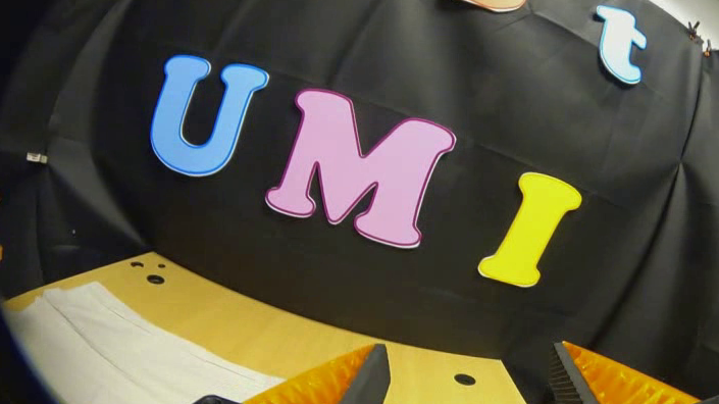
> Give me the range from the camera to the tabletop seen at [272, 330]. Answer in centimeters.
73.8 centimeters
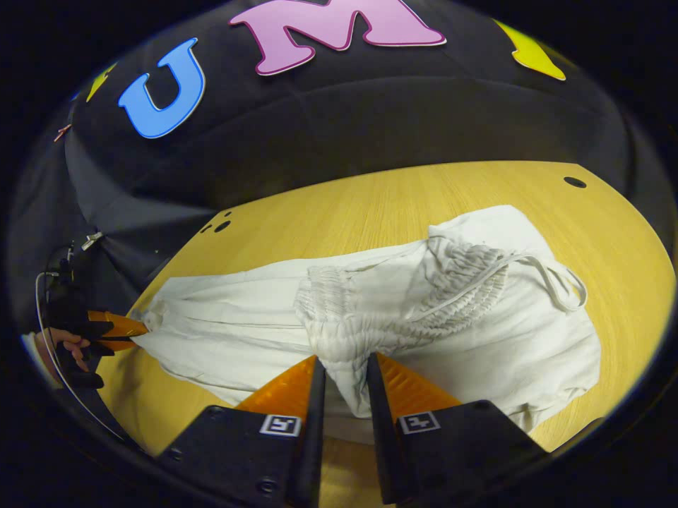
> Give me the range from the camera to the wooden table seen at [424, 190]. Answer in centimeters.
33.8 centimeters
